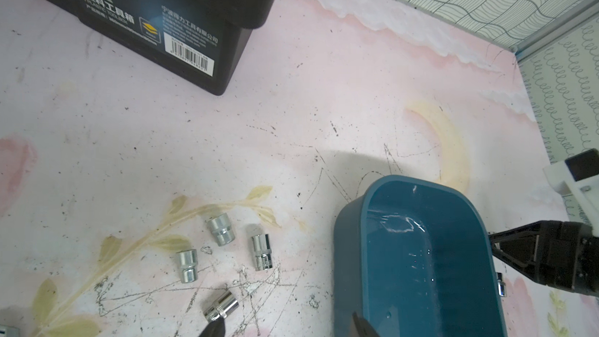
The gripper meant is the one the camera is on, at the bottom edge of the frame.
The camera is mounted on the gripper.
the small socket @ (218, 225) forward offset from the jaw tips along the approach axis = 111 mm
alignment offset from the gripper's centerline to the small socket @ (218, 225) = 58 mm left and 25 mm down
